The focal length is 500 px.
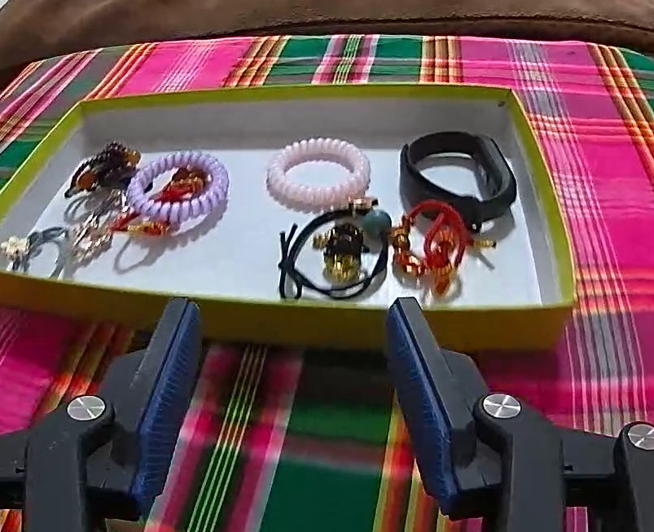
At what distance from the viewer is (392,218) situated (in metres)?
0.243

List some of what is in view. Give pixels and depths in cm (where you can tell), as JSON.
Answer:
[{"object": "shallow yellow-rimmed tray", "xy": [261, 312], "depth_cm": 18.2}, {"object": "red knotted bracelet", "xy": [436, 247]}, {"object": "plaid-covered worktop", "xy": [342, 455], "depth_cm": 17.1}, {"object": "black wristband", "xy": [458, 171], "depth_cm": 26.1}]

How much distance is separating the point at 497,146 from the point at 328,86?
102 mm

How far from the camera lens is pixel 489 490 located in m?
0.072

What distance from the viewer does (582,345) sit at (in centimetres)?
18.8

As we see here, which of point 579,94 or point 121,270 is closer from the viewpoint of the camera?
point 121,270

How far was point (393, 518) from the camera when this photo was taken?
15.4 cm

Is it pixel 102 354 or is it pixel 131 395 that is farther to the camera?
pixel 102 354

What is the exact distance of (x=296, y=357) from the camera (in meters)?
0.199

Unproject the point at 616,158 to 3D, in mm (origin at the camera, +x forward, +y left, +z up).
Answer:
(260, -175, 57)

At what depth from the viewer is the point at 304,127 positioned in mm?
289

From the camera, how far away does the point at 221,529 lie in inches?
6.10

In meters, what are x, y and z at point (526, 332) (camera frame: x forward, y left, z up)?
(0.177, -0.075, -0.027)

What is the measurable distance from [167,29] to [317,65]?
1.417ft

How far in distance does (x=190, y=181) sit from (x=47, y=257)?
3.59 inches

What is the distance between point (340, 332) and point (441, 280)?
0.050 meters

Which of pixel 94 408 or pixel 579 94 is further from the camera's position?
pixel 579 94

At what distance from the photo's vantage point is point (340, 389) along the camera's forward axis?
18.9cm
